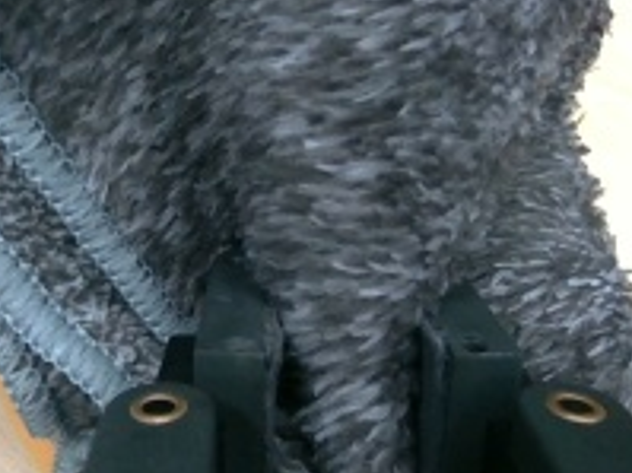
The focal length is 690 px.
Operator: Distance from point x=74, y=42 to the grey cloth located at x=296, y=77? I need it in centimetres.
Robot: approx. 2.6cm
Operator: Distance from point x=144, y=423 to point x=68, y=49? I need it in centimetres.
Robot: approx. 4.4cm
Operator: Distance from point x=204, y=296 to point x=249, y=68? I need it in centimetres.
Robot: approx. 2.8cm
Operator: Distance from point x=379, y=192 to point x=204, y=299? I need it in centimetres.
Robot: approx. 2.5cm
Operator: Tell me the distance from the viewpoint to the grey cloth located at x=296, y=77. I need it in centimetres.
Robot: approx. 8.2cm
